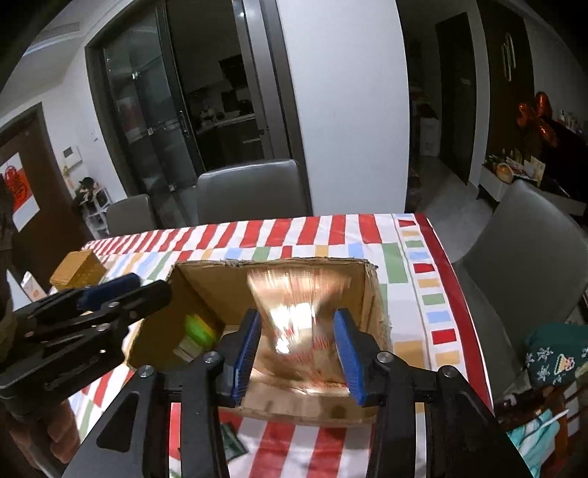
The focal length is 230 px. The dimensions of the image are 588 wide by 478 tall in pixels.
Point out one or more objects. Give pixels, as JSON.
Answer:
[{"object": "gold biscuit packet", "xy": [294, 291]}]

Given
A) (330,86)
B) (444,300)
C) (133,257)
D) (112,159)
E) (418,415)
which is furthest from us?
(112,159)

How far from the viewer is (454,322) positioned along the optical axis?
28.0cm

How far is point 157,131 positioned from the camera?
1.244 meters

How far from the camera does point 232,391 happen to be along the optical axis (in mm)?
60

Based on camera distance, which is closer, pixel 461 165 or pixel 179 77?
pixel 179 77

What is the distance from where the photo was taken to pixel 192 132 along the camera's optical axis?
48.24 inches

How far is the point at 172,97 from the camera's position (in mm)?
1042

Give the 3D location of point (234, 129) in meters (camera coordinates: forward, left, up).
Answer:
(2.890, 0.926, 1.819)

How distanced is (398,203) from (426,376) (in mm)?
1391

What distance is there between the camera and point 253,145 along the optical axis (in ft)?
9.925

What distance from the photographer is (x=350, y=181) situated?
1.239m

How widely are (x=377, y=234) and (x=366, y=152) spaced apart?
32.95 inches

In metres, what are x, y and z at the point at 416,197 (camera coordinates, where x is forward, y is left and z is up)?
(1.790, -1.072, 0.503)

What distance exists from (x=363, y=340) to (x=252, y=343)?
4.6cm

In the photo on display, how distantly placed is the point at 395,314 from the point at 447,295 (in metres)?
0.105

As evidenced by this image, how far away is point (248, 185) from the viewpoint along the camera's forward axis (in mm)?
656
